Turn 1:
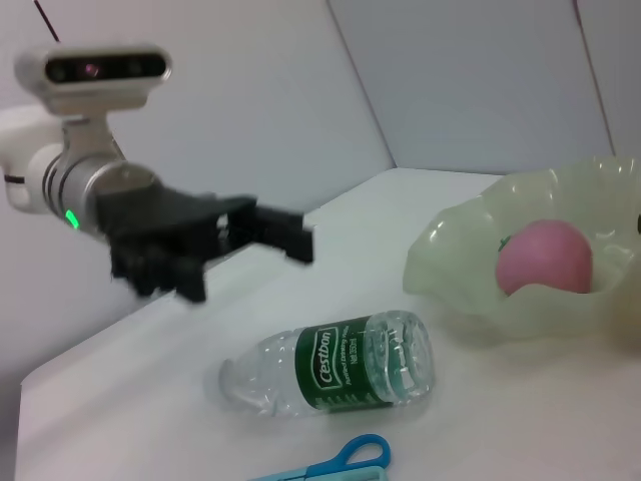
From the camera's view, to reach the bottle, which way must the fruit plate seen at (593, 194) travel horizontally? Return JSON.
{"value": "left"}
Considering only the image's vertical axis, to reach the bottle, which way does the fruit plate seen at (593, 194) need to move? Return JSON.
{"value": "down"}
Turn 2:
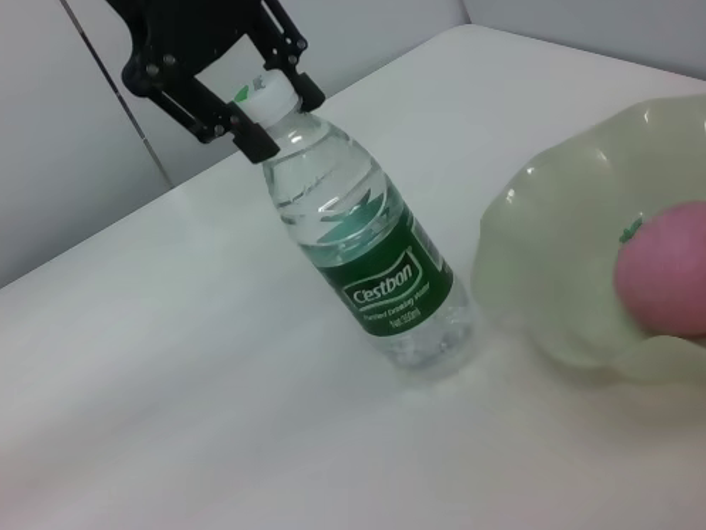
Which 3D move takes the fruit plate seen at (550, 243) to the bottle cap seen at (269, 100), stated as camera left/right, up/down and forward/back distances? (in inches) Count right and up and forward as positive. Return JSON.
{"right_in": -6.2, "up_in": 2.9, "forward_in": -3.2}
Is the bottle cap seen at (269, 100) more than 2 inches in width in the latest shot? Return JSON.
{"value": false}
